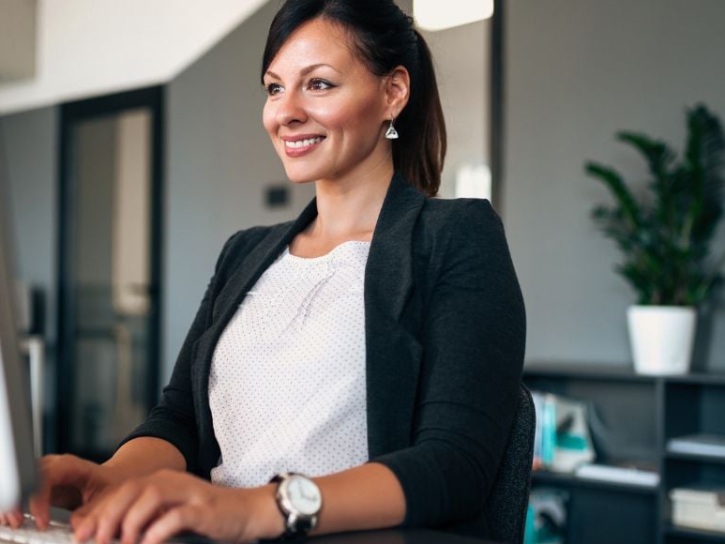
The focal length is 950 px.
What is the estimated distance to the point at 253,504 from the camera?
802 millimetres

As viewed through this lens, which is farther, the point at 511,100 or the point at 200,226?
the point at 200,226

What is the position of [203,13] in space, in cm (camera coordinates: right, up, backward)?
(-88, 144, -530)

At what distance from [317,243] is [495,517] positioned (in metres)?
0.54

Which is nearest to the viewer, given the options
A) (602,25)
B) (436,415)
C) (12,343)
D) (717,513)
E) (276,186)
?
(12,343)

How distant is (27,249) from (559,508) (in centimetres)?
423

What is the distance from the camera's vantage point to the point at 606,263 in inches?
146

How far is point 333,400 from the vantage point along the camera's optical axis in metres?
1.26

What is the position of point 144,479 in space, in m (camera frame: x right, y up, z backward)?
(-0.18, -0.17, -0.78)

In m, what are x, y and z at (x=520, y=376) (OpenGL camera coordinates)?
(0.19, -0.13, -1.17)

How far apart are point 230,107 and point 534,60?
74.7 inches

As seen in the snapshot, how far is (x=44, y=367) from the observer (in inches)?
243

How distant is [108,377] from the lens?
19.5ft

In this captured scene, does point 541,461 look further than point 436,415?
Yes

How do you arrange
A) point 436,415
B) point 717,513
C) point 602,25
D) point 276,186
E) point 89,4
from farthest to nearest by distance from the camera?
point 89,4 → point 276,186 → point 602,25 → point 717,513 → point 436,415

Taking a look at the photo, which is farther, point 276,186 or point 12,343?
point 276,186

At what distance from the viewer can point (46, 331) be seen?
6.14 meters

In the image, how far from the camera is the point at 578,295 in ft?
12.4

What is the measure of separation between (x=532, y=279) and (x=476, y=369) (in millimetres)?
2870

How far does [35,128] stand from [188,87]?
1.46 metres

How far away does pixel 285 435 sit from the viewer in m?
1.27

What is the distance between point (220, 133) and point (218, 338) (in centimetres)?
398

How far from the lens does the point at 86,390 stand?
604cm
